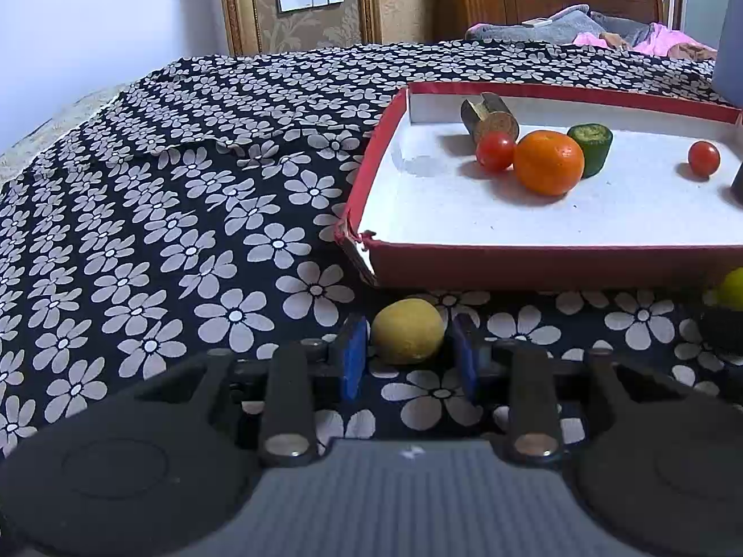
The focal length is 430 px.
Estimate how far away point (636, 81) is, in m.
0.471
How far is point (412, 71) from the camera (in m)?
0.492
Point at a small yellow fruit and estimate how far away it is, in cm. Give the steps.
Location: (408, 331)
Opposite edges: (375, 348), (440, 316)
Size in the image = sqrt((440 - 375)**2 + (348 - 316)**2) = 72 px
True size ~ 2.6 cm
Distance from the camera = focal length * true size / size in the image = 430 * 2.6 / 72 = 15.5 cm
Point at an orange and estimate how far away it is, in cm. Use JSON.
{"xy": [547, 159], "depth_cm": 23.6}
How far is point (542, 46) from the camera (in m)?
0.584
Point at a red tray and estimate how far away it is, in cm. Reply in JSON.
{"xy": [426, 218], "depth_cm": 23.6}
